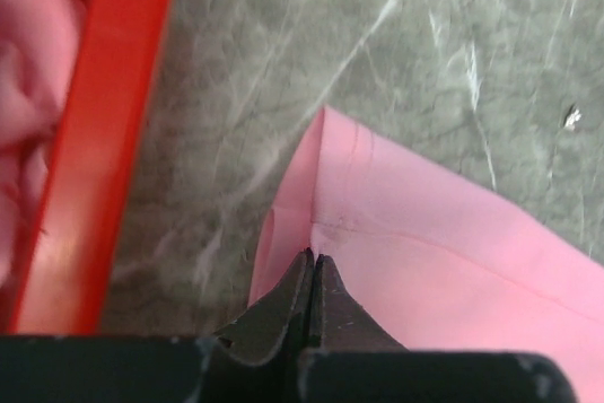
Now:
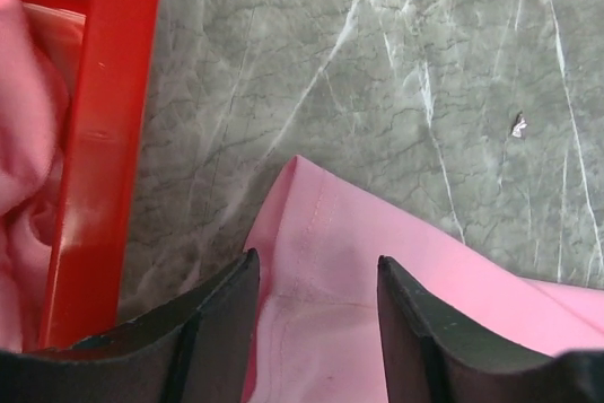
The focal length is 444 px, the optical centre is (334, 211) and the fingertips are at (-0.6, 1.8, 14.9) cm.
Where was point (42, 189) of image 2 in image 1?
[57, 120]
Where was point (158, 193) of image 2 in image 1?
[183, 154]
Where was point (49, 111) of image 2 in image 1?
[75, 45]
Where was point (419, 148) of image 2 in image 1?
[462, 132]
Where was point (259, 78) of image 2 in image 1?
[296, 46]
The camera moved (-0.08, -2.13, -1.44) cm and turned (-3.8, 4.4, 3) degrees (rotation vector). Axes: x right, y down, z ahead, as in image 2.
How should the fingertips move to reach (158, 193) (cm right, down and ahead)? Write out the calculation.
In image 1: (183, 154)
Lens distortion: small
Corrected for the turn = (183, 154) rotated by (3.8, -4.4, -3) degrees = (138, 131)
Shift in y = 131 - 193 = -62 px
Pixels from centre = 131 - 211 = -80 px
Depth = (focal length · move down - pixels from centre · move ahead) / shift = (444 · (-2.13) - (-80) · (-1.44)) / (-62) = (-945.72 - 115.2) / (-62) = -1060.92 / (-62) = 17.1 cm
Right of the camera = (x - centre x) · depth / focal length = (158 - 334) · 17.1 / 444 = -6.8 cm
Down from the camera = (y - centre y) · depth / focal length = (193 - 211) · 17.1 / 444 = -0.7 cm
Offset = (right, down, depth) - fingertips = (-6.8, -0.7, 17.1) - (-0.6, 1.8, 14.9) = (-6.2, -2.5, 2.2) cm
Is that point where the fingertips would close? no
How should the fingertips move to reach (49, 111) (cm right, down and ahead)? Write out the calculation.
In image 1: (75, 45)
Lens distortion: small
Corrected for the turn = (75, 45) rotated by (3.8, -4.4, -3) degrees = (9, 17)
Shift in y = 17 - 111 = -94 px
Pixels from centre = 17 - 211 = -194 px
Depth = (focal length · move down - pixels from centre · move ahead) / shift = (444 · (-2.13) - (-194) · (-1.44)) / (-94) = (-945.72 - 279.36) / (-94) = -1225.08 / (-94) = 13.0 cm
Right of the camera ≈ -8.5 cm
Down from the camera ≈ -3.0 cm
Offset = (right, down, depth) - fingertips = (-8.5, -3.0, 13.0) - (-0.6, 1.8, 14.9) = (-7.9, -4.8, -1.9) cm
Is that point where the fingertips would close? no
